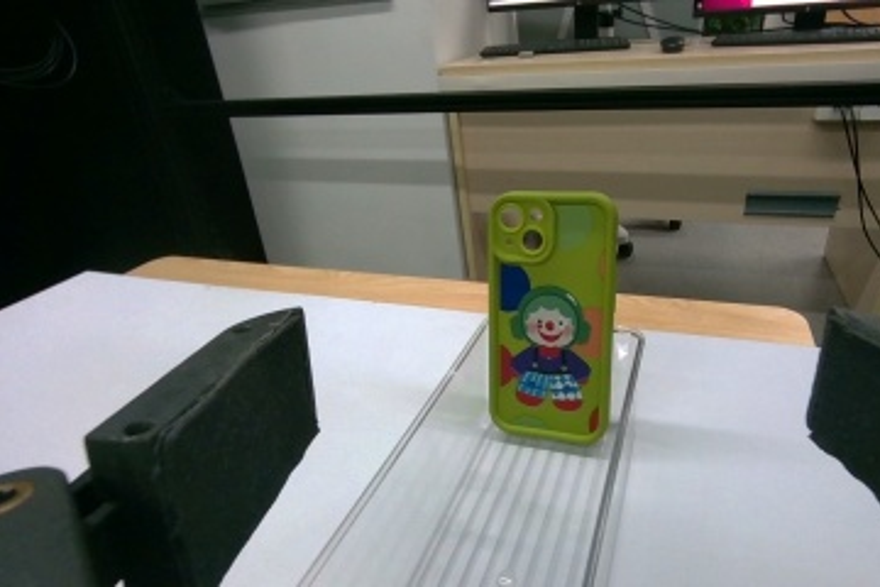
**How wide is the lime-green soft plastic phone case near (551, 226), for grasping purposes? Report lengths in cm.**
7.4 cm.

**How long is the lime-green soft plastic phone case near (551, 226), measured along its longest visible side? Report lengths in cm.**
15.0 cm.

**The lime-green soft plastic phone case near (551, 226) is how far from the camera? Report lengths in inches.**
11.9 in.

